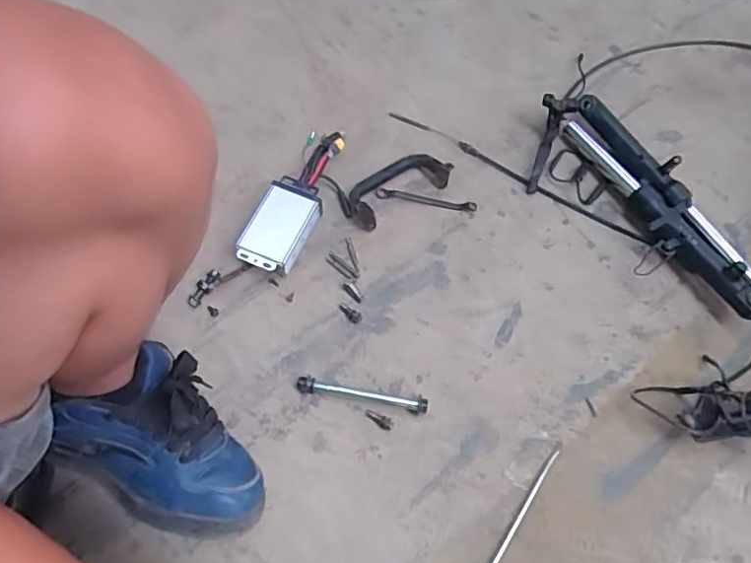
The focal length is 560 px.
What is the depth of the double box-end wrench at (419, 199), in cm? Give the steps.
Opposite edges: (375, 192), (477, 208)
Real span across the line of sight ≈ 14.2 cm
Apparent span = sqrt((477 - 375)^2 + (208 - 192)^2) = 103 px
Distance = focal length * real span / apparent span = 560 * 14.2 / 103 = 77.2 cm
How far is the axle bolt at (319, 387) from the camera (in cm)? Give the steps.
Opposite edges: (295, 383), (428, 407)
Real span across the line of sight ≈ 15.4 cm
Apparent span = sqrt((428 - 295)^2 + (407 - 383)^2) = 135 px
Distance = focal length * real span / apparent span = 560 * 15.4 / 135 = 63.9 cm
